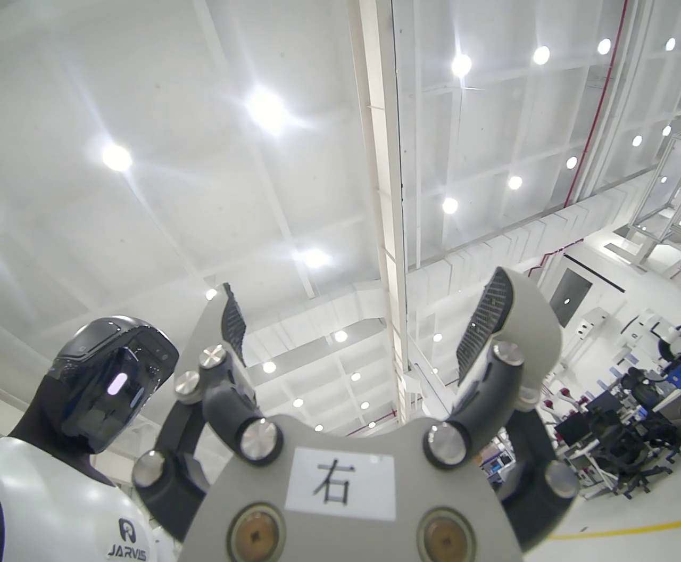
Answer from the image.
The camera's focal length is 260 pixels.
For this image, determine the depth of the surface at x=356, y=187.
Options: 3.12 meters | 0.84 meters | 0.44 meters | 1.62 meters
3.12 meters
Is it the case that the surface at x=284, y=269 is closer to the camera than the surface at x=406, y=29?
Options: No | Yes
No
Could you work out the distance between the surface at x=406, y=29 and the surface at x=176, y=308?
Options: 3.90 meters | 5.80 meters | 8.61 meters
3.90 meters
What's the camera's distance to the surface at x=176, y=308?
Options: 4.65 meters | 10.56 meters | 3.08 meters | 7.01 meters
3.08 meters
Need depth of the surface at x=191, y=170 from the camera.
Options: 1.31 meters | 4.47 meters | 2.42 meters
2.42 meters
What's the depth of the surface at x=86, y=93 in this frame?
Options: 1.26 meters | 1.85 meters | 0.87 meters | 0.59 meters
1.85 meters
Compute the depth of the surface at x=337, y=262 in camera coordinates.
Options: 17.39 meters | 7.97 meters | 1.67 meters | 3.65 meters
3.65 meters
